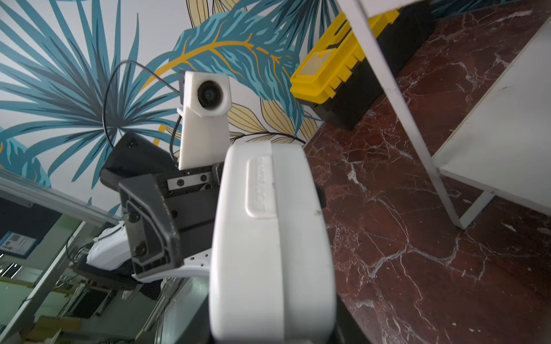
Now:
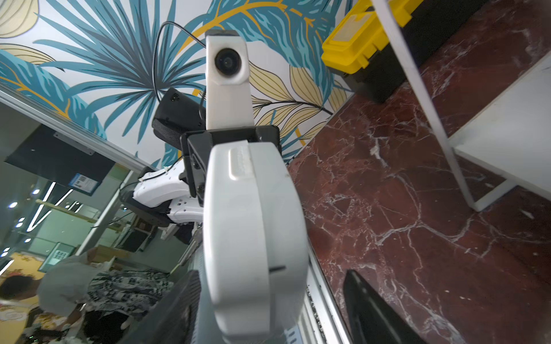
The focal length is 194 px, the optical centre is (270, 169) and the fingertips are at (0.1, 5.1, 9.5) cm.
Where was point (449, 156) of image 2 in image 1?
[433, 176]
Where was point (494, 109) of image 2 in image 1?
[467, 128]
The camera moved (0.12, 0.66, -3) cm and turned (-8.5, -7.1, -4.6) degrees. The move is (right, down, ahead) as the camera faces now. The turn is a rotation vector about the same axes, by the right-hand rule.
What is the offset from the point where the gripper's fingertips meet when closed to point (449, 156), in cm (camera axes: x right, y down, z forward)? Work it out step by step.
In image 1: (433, 176)
Lens distortion: small
Corrected for the turn = (433, 176) rotated by (8.5, 7.1, 4.6) degrees = (479, 162)
Parallax in x = 479 − 449 = 30 px
Pixels from centre = 479 − 270 = 209 px
Depth = (focal length × move right − pixels from centre × move ahead) / parallax = (194 × 0.12 − 209 × (-3)) / 30 = (23.28 − (-627)) / 30 = 650.28 / 30 = 21.7 cm
Right of the camera ≈ 20.1 cm
Down from the camera ≈ -1.3 cm
From the fingertips = (right, down, depth) − fingertips = (20.1, -1.3, 21.7) − (0.1, 5.1, 9.5) = (20.0, -6.4, 12.2) cm
If I closed now, would that point be between the fingertips? no
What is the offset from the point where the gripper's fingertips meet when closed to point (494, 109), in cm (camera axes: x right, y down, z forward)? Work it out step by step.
In image 1: (467, 128)
Lens distortion: small
Corrected for the turn = (467, 128) rotated by (8.5, 7.1, 4.6) degrees = (538, 108)
Parallax in x = 538 − 494 = 44 px
Pixels from centre = 538 − 270 = 268 px
Depth = (focal length × move right − pixels from centre × move ahead) / parallax = (194 × 0.12 − 268 × (-3)) / 44 = (23.28 − (-804)) / 44 = 827.28 / 44 = 18.8 cm
Right of the camera ≈ 21.8 cm
Down from the camera ≈ -5.4 cm
From the fingertips = (right, down, depth) − fingertips = (21.8, -5.4, 18.8) − (0.1, 5.1, 9.5) = (21.7, -10.5, 9.3) cm
If I closed now, would that point be between the fingertips? no
